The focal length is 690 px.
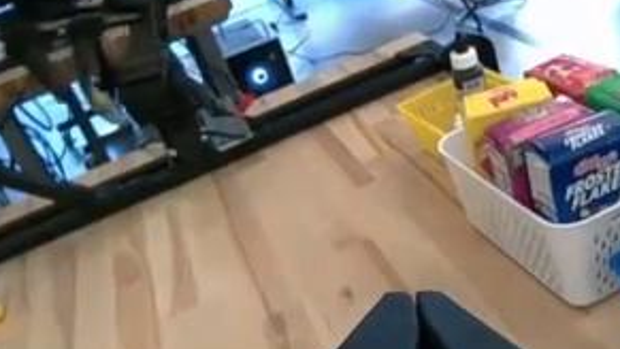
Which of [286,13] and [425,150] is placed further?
[286,13]

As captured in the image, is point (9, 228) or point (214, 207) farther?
point (9, 228)

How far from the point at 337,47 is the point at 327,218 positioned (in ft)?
9.357

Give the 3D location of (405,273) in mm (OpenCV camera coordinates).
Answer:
(86, 88, 610)

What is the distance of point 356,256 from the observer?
658mm

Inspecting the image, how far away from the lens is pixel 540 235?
0.486 m

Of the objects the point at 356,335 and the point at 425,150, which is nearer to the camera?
the point at 356,335

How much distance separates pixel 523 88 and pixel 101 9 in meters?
0.408

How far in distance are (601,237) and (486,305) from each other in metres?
0.116

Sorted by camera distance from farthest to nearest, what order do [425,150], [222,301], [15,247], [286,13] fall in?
[286,13] > [15,247] > [425,150] > [222,301]

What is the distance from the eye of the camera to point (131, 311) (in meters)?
0.707

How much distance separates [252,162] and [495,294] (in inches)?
17.52

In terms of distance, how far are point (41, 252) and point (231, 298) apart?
34.8 centimetres

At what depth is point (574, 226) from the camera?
0.454m

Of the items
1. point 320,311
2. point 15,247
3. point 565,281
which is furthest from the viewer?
point 15,247

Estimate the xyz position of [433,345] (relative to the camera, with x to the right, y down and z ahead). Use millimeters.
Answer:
(16, 22, 86)

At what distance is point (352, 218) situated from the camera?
2.368 feet

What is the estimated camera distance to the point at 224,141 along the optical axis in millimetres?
945

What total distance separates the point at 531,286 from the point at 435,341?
48.9cm

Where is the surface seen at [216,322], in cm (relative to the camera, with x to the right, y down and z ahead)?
(-8.5, 13.7, 64.2)

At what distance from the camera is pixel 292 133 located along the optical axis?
0.952 metres

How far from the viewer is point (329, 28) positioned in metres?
3.797

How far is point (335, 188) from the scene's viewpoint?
2.586ft
